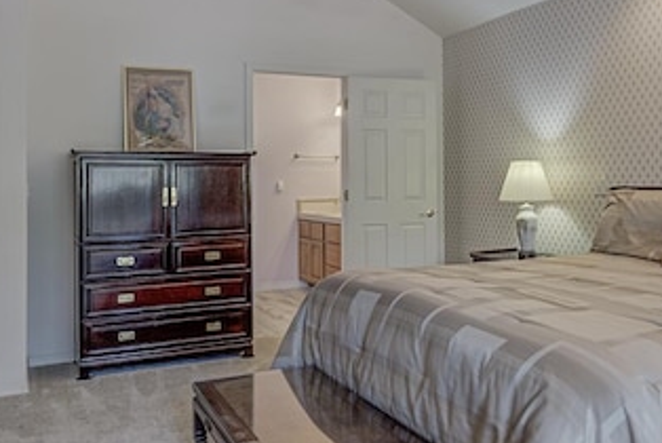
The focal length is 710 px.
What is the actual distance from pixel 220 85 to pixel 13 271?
187 cm

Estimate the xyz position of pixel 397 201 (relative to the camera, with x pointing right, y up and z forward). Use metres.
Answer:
(0.54, 0.17, 5.61)

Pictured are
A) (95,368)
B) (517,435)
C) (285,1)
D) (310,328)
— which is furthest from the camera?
(285,1)

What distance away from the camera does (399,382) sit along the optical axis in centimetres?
227

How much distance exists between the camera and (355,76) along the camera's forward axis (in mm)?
5425

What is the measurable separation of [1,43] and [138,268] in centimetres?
150

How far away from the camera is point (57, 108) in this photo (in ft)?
15.6

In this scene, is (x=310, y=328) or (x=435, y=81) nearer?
(x=310, y=328)

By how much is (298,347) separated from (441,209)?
325 cm

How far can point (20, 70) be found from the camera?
158 inches

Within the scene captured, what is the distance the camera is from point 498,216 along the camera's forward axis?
211 inches

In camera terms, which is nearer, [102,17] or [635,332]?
[635,332]

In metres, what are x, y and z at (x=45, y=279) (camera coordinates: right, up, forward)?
(-1.81, -0.35, 4.83)

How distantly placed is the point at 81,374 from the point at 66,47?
6.79 ft

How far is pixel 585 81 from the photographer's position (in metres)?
4.36

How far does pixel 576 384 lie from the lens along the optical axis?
1.64 m

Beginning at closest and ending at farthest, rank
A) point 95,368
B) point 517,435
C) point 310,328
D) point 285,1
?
point 517,435
point 310,328
point 95,368
point 285,1

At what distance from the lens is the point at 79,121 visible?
15.8 feet

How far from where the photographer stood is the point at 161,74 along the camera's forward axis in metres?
4.98

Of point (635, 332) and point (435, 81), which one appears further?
point (435, 81)

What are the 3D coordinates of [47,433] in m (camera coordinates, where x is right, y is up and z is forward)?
(-1.27, -0.95, 3.49)

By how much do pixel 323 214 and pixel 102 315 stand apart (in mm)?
2940

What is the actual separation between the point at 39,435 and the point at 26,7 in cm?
235
